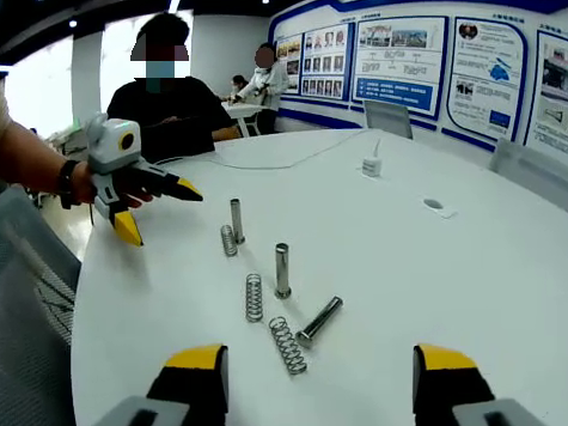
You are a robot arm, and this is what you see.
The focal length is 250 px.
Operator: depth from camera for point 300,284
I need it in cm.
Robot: 25.4 centimetres
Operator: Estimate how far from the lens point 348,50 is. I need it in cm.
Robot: 255.3 centimetres
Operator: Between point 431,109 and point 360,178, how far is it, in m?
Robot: 1.989 metres
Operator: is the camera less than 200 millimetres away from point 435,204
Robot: no
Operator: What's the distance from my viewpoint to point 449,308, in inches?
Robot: 8.2 inches
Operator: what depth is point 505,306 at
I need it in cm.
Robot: 19.1 centimetres
